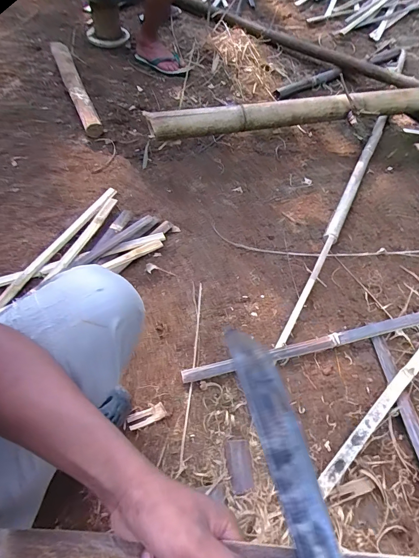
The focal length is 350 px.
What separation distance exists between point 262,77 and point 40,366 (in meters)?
1.665

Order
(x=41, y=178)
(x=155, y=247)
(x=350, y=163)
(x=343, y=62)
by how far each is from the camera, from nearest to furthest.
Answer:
(x=155, y=247) → (x=41, y=178) → (x=350, y=163) → (x=343, y=62)

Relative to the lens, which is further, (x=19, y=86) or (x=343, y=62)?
(x=343, y=62)

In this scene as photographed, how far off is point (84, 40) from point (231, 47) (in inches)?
25.95

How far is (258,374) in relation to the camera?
0.949ft

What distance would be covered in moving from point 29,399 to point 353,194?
1.068 m

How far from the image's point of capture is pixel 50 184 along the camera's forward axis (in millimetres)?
1091

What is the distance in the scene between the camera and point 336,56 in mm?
1517

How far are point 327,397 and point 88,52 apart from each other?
1671 millimetres

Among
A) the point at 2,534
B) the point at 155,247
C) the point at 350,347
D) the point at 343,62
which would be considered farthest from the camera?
the point at 343,62

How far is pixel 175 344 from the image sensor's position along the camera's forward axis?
827mm

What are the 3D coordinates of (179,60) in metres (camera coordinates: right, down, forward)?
(-0.129, -0.924, 1.443)

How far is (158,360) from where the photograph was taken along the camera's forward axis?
0.804 metres

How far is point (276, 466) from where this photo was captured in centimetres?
25.5

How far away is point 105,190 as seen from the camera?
108.6 centimetres

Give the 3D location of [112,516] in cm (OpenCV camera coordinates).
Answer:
(-7.9, 19.3, 29.4)

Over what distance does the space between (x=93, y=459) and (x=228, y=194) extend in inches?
37.50

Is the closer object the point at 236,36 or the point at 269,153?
the point at 269,153

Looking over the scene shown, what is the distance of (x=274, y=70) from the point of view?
1.584 metres

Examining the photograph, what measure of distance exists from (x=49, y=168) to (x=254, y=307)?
0.799 meters

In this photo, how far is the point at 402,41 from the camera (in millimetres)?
1788

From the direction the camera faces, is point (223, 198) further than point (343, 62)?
No

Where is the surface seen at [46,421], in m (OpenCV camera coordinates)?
(-0.142, 0.125, 0.316)
